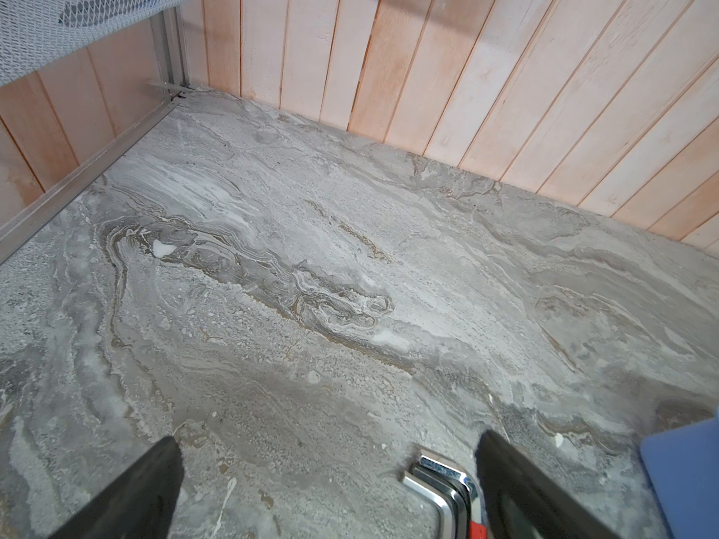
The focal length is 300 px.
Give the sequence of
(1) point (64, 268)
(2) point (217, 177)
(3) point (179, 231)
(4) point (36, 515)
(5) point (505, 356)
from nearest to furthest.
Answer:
1. (4) point (36, 515)
2. (1) point (64, 268)
3. (3) point (179, 231)
4. (5) point (505, 356)
5. (2) point (217, 177)

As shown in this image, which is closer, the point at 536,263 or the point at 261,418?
the point at 261,418

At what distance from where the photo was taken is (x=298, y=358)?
0.248 metres

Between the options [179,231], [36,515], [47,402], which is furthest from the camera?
[179,231]

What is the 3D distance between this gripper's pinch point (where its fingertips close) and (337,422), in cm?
14.7

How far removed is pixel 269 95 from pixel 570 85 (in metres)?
0.449

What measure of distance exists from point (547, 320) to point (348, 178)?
287mm

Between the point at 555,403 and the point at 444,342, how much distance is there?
0.364 feet

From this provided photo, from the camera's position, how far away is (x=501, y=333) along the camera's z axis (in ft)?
1.083

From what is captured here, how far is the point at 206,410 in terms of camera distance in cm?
20.5

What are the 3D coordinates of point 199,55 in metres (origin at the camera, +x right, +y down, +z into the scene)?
(-0.258, -0.320, 0.469)

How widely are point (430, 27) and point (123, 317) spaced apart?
0.491 meters

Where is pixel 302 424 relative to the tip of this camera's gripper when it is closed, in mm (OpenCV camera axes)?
(-33, 55, 127)

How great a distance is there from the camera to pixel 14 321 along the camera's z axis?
7.81 inches

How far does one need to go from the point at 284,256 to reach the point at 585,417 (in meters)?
0.318

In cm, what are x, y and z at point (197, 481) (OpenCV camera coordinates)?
(-10.4, 12.7, 18.1)

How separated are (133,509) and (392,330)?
242 millimetres

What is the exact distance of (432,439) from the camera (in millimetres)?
243

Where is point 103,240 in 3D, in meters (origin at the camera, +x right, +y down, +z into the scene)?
(-0.237, -0.026, 0.258)

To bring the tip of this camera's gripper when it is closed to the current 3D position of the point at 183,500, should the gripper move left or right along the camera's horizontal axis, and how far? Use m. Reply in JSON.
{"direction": "left", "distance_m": 0.098}

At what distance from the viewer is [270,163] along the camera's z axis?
0.390m

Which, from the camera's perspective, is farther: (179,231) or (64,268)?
(179,231)

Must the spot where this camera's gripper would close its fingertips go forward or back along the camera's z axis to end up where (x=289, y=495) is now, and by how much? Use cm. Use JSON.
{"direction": "forward", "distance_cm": 10.0}

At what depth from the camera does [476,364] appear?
0.298 meters

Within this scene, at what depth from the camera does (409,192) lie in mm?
436

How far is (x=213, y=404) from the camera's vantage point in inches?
8.21
